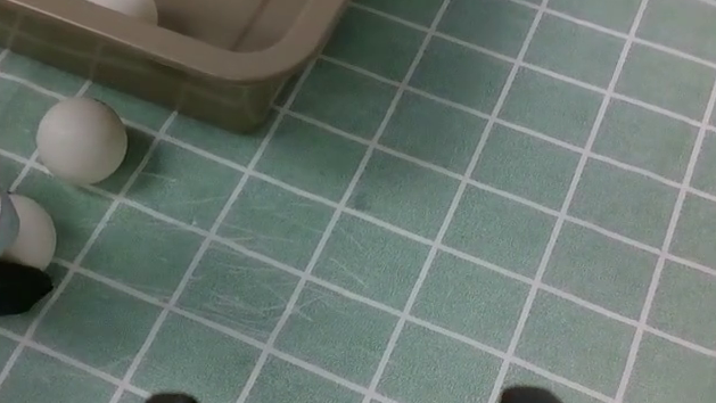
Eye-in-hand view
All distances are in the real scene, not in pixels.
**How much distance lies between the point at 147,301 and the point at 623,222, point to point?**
8.7in

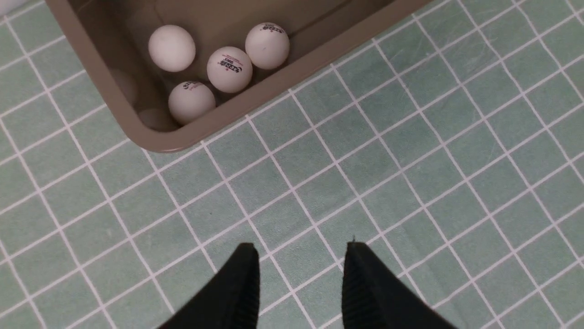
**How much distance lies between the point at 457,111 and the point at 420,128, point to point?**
1.6in

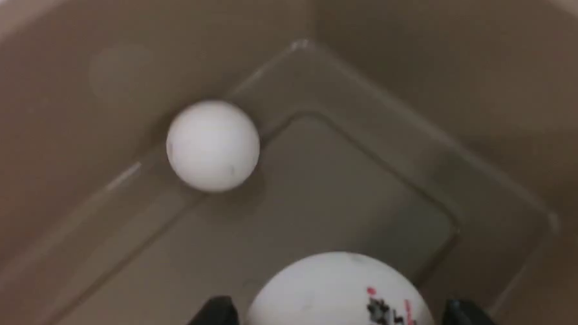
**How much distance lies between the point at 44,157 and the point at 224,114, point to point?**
3.0in

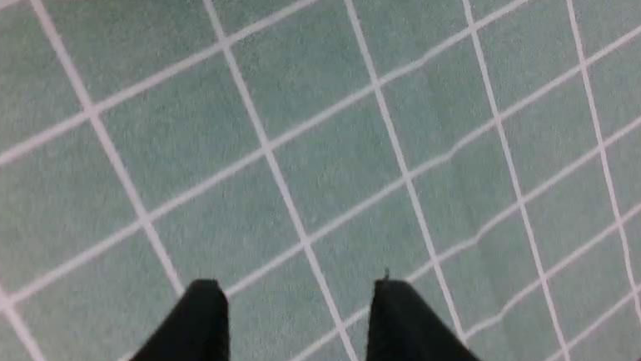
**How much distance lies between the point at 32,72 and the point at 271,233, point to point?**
4.0in

